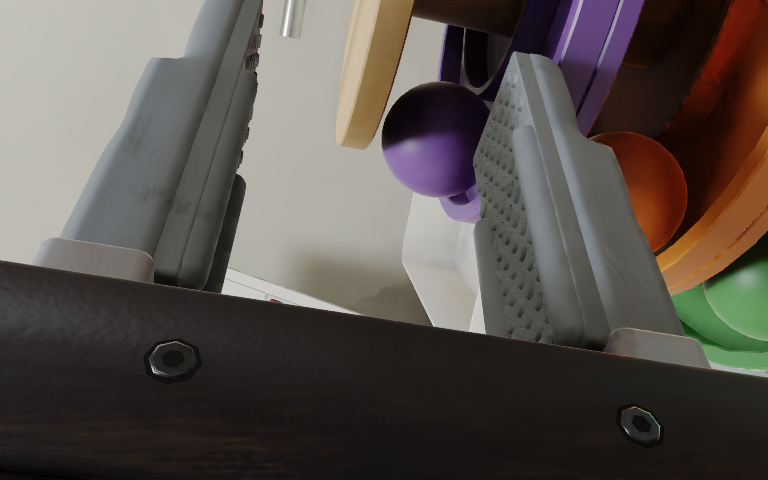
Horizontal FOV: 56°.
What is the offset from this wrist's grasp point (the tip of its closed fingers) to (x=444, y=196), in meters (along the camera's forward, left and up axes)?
(0.059, -0.019, -0.020)

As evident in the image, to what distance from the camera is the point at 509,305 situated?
0.395 feet

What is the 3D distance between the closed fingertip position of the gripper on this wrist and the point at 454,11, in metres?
0.064

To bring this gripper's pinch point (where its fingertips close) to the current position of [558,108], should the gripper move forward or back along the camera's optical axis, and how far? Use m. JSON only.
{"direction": "back", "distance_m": 0.021}

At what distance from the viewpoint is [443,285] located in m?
0.557

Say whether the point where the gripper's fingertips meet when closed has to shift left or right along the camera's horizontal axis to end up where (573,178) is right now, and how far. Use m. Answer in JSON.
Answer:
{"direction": "right", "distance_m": 0.031}

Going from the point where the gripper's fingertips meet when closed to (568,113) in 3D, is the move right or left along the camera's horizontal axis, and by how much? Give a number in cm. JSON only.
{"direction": "right", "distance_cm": 3.5}

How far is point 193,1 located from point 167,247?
1.969ft

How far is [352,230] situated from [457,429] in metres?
0.634

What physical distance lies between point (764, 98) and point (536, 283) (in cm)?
8.9

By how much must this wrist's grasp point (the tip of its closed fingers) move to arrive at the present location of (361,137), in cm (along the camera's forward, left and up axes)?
(4.1, 0.5, -0.5)

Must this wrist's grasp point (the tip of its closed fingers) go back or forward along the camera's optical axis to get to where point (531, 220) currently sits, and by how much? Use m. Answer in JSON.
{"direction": "back", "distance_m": 0.042}

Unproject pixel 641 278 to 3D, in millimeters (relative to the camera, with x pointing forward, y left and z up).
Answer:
(99, -35, -5)

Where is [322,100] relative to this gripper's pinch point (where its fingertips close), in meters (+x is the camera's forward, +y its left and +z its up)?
(0.511, 0.055, 0.096)

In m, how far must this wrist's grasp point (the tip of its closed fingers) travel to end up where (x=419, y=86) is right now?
0.057

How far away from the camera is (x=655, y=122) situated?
0.208 m

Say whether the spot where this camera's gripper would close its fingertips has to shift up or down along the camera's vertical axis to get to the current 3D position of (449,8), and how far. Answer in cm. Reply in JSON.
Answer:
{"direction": "up", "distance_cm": 3.2}

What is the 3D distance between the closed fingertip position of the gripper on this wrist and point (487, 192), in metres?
0.033

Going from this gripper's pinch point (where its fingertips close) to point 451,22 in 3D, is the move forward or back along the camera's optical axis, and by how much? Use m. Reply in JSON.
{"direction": "forward", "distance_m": 0.058}

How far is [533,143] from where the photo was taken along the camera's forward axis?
4.74 inches
